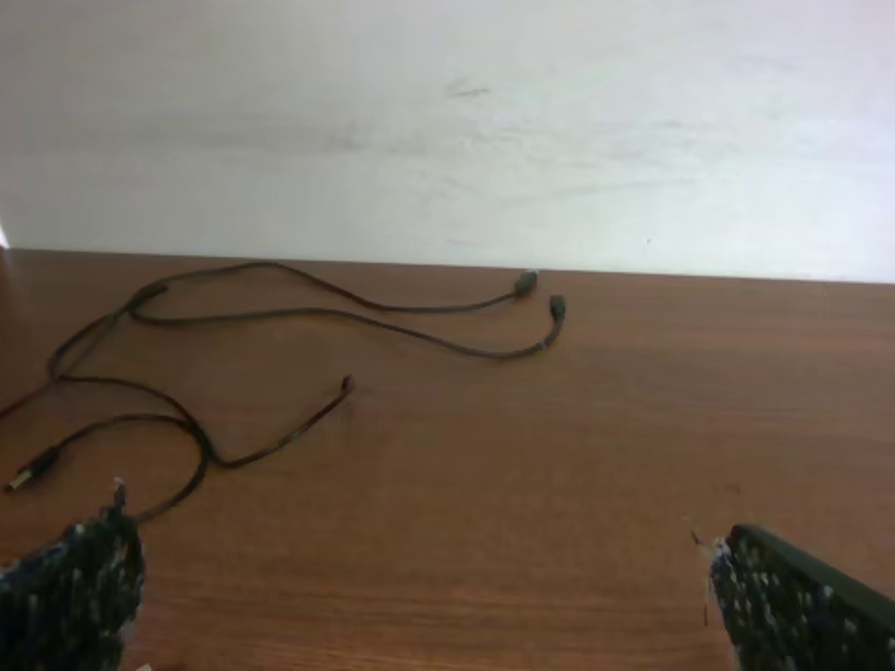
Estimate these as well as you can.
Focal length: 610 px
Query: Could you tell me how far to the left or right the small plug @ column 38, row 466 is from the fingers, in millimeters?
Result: 244 millimeters left.
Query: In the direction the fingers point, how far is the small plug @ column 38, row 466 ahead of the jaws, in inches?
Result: 8.6 inches.
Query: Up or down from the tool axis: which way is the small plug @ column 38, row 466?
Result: Down.
